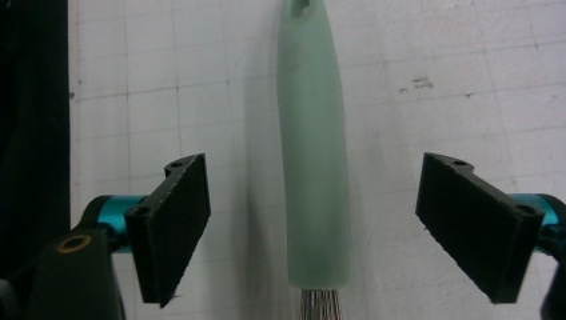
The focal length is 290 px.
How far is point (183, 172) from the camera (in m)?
0.083
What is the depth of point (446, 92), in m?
0.130
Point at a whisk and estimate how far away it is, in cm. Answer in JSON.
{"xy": [314, 154], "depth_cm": 10.4}
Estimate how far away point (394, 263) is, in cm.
12.0
